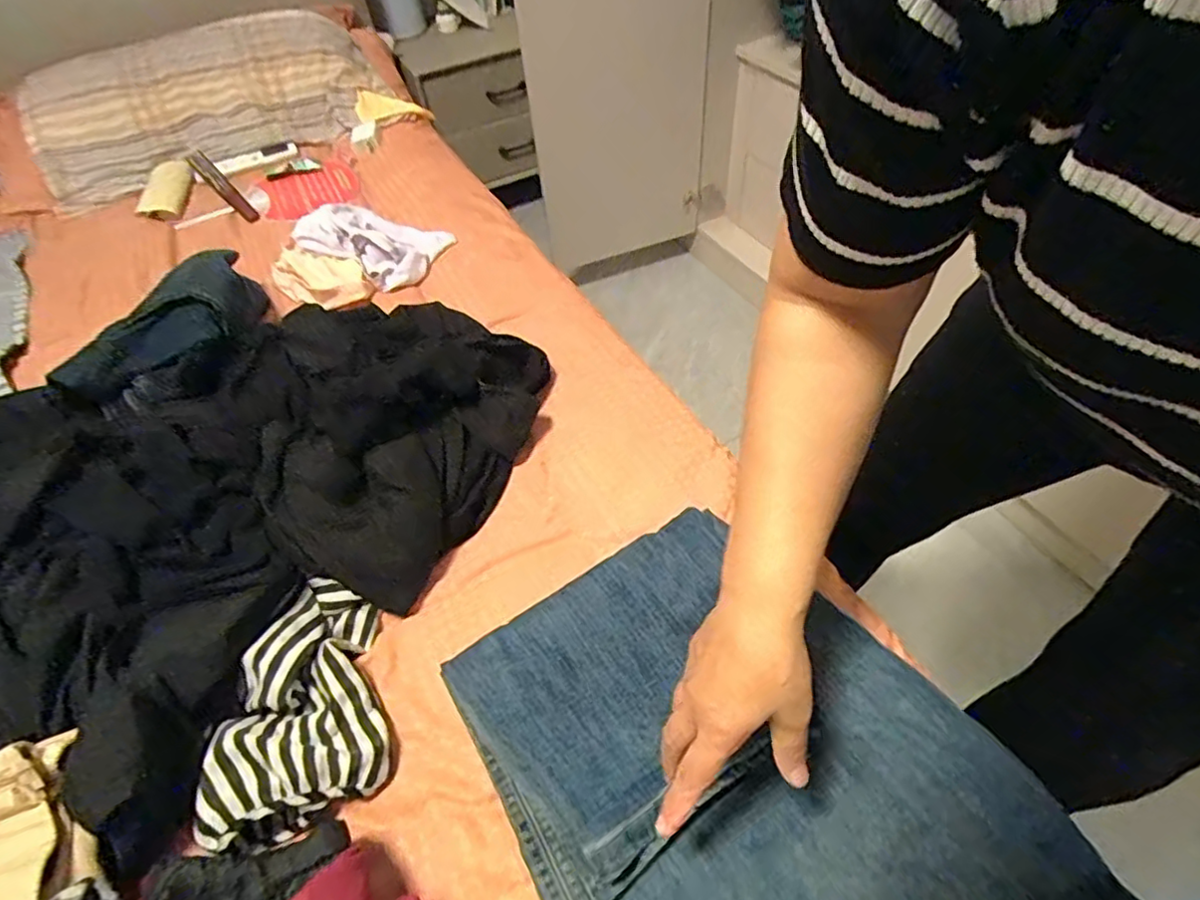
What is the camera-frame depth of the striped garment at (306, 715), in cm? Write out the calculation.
Opposite edges: (331, 579), (219, 853)
True size parallel to the image plane ≈ 25.2 cm
Apparent size = √((331 − 219)² + (853 − 579)²) = 296 px
Focal length ≈ 610 px
Depth = focal length × true size / apparent size = 610 × 25.2 / 296 = 51.9 cm
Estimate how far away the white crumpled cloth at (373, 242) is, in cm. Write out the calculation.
Opposite edges: (294, 226), (430, 267)
True size parallel to the image plane ≈ 22.1 cm
Apparent size = √((430 − 294)² + (267 − 226)²) = 142 px
Depth = focal length × true size / apparent size = 610 × 22.1 / 142 = 94.9 cm
